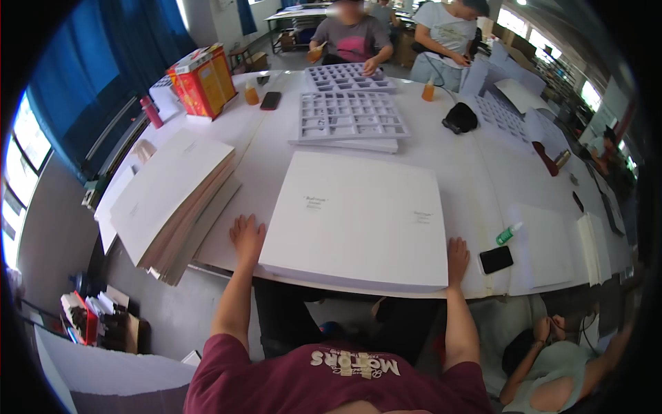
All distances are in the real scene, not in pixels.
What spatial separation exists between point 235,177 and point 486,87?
97.63 inches

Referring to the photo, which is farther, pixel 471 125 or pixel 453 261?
pixel 471 125

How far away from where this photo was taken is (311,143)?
28.89 inches

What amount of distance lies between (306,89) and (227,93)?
0.428 meters

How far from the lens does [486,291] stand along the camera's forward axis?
0.492 m

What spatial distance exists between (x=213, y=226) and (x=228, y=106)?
29.84 inches

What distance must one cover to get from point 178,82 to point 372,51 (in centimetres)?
121.0

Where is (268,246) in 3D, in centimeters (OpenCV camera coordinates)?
(-13.2, 7.5, 45.7)

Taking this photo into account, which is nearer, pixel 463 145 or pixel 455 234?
pixel 455 234

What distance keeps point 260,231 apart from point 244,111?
715 millimetres

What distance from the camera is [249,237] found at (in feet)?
1.823

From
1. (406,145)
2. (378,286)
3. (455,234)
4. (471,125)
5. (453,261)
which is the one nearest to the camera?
(378,286)

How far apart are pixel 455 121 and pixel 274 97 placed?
94.2 centimetres

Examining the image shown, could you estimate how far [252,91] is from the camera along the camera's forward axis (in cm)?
89.9

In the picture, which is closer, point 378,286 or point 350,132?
point 378,286

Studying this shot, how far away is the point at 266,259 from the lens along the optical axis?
0.445m

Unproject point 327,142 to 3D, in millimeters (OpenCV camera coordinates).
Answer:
(-2, -252, 729)

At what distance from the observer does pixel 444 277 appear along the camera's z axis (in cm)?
41.6

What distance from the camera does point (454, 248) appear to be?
54.2 cm

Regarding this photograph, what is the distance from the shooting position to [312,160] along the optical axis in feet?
1.987

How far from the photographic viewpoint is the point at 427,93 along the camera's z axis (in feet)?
3.068

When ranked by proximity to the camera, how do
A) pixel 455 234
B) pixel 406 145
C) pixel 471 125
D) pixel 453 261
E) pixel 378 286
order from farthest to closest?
pixel 471 125
pixel 406 145
pixel 455 234
pixel 453 261
pixel 378 286

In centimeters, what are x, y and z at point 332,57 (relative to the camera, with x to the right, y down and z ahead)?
(3.1, -112.8, 123.9)
